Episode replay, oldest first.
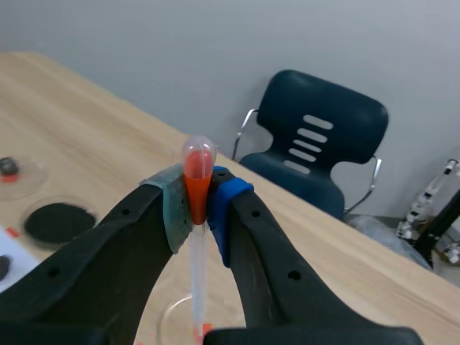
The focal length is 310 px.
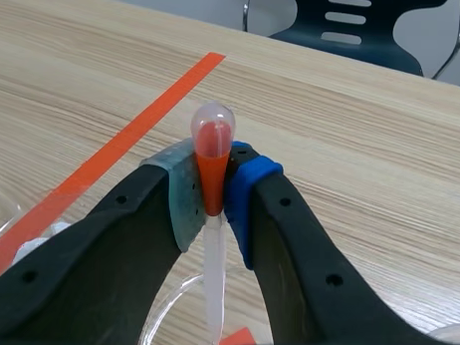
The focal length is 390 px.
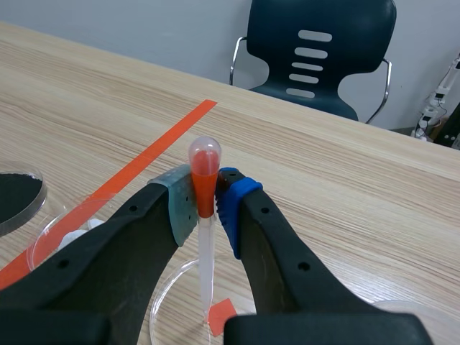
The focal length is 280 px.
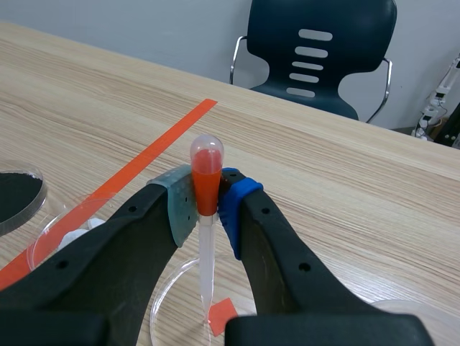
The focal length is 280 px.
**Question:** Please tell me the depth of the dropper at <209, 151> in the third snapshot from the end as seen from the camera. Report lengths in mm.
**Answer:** 108 mm

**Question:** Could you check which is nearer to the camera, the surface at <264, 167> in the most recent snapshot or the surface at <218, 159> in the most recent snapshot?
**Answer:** the surface at <218, 159> in the most recent snapshot

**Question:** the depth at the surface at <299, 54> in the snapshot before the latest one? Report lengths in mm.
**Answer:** 982 mm

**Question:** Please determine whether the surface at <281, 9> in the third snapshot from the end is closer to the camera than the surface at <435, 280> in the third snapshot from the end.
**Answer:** no

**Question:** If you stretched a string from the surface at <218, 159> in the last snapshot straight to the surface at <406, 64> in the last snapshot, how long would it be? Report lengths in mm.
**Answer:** 1491 mm

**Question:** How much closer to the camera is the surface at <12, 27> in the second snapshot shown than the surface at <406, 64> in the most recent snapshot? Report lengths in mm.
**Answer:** 822 mm

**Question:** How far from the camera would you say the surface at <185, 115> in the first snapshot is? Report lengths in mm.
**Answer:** 1294 mm

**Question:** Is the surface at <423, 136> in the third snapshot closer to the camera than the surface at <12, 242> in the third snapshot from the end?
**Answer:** no

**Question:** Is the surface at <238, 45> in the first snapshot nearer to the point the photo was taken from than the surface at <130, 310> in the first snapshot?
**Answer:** no

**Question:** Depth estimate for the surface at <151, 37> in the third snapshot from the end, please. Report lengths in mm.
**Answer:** 443 mm

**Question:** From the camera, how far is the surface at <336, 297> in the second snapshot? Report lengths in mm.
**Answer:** 62 mm

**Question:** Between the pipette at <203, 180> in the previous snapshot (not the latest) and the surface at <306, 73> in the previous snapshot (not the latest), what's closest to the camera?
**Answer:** the pipette at <203, 180> in the previous snapshot (not the latest)

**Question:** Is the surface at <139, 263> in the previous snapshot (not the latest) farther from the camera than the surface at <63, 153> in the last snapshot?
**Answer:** no

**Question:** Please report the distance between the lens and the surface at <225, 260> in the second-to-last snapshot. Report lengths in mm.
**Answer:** 232 mm

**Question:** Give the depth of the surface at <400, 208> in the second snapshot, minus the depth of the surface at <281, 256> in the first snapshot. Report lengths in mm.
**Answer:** 207 mm

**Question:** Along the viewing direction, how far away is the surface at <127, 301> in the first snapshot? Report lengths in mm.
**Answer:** 83 mm

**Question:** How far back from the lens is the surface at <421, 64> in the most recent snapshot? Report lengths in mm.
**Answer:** 1275 mm

